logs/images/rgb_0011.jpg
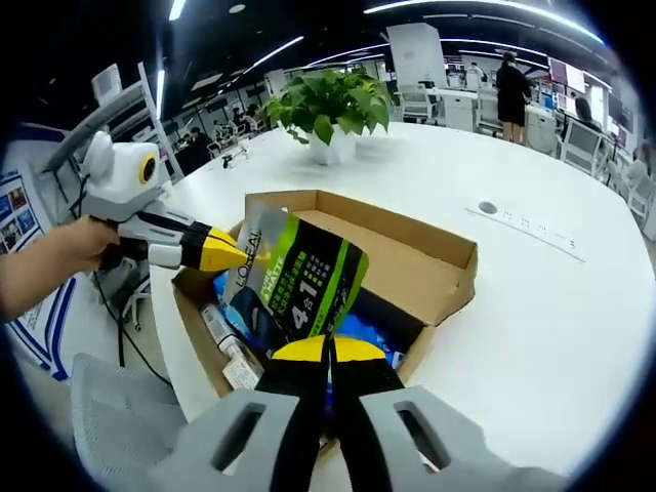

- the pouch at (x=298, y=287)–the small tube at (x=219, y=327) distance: 7.0 inches
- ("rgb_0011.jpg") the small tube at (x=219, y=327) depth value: 9.7 inches
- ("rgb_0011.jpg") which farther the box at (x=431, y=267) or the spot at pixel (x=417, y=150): The spot at pixel (x=417, y=150)
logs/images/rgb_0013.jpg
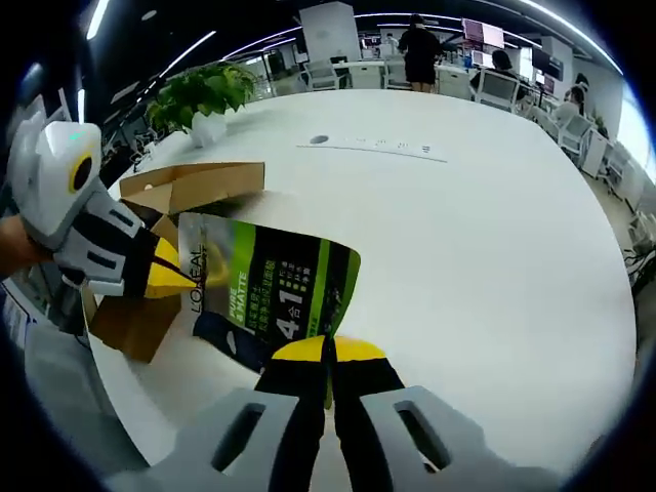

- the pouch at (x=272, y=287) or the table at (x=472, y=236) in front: The pouch
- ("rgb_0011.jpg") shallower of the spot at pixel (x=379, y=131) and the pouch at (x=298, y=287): The pouch at (x=298, y=287)
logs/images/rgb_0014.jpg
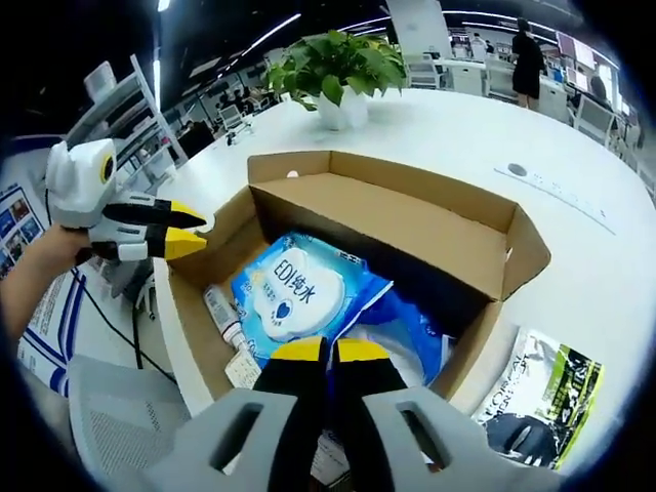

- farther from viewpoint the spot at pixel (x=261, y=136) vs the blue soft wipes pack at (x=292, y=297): The spot at pixel (x=261, y=136)
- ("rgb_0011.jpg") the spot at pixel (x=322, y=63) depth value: 182.5 inches
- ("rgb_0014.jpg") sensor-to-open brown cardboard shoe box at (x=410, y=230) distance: 6.5 inches
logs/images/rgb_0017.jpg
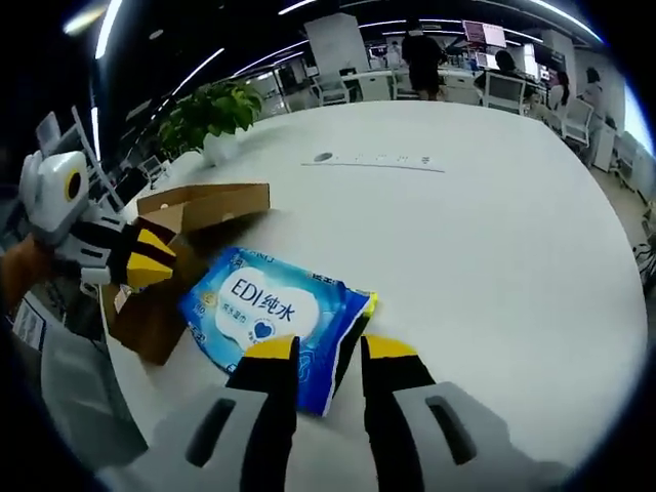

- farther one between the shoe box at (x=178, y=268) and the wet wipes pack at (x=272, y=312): The shoe box
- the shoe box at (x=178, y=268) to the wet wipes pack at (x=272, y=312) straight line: 5.3 inches
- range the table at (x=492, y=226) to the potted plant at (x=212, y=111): 29.6 inches
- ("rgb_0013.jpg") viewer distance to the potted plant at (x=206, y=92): 17.6 inches
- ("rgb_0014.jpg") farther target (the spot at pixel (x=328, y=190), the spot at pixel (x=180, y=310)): The spot at pixel (x=328, y=190)
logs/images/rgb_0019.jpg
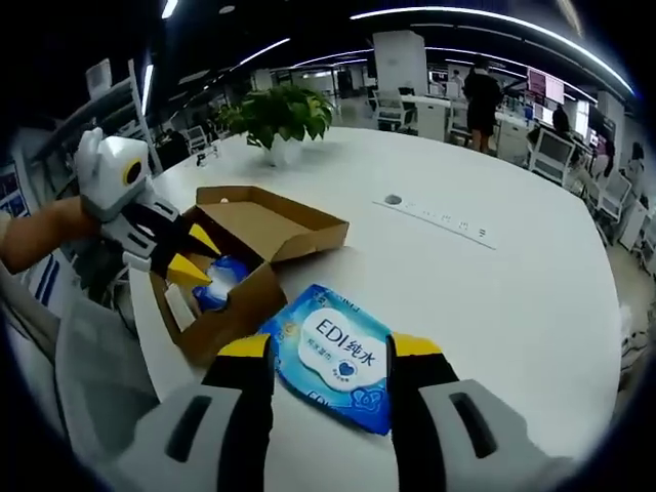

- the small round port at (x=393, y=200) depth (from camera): 18.6 inches
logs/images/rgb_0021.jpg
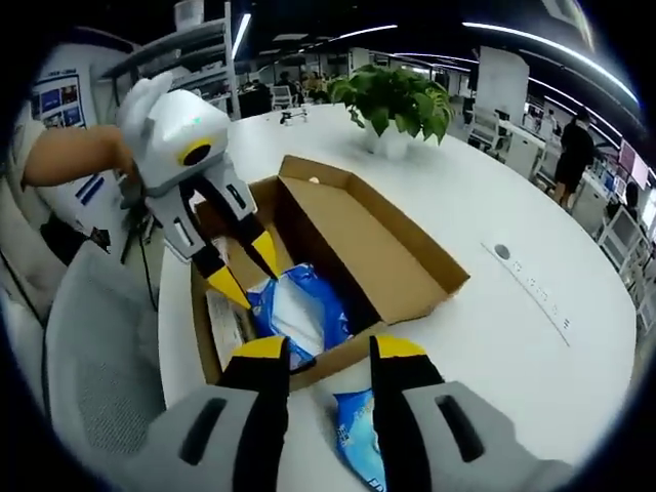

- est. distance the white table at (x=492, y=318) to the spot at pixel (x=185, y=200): 15.6 inches
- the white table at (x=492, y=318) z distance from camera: 9.1 inches
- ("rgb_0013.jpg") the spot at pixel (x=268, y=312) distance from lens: 5.5 inches
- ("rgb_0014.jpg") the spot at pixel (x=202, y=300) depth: 9.3 inches
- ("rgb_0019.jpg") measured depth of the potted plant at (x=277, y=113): 22.5 inches
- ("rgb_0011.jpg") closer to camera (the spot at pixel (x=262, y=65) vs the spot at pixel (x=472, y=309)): The spot at pixel (x=472, y=309)
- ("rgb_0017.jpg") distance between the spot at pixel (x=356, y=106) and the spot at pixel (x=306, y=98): 181.5 inches
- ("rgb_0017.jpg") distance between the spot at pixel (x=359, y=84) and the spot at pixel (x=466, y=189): 119.1 inches
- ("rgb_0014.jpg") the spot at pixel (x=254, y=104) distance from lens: 179.9 inches
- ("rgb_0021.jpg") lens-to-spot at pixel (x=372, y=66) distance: 16.1 inches
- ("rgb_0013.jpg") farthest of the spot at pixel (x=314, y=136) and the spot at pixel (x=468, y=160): The spot at pixel (x=314, y=136)
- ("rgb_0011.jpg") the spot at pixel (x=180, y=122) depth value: 175.3 inches
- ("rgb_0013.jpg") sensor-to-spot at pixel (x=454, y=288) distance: 6.6 inches
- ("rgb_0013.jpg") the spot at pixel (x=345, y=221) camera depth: 9.6 inches
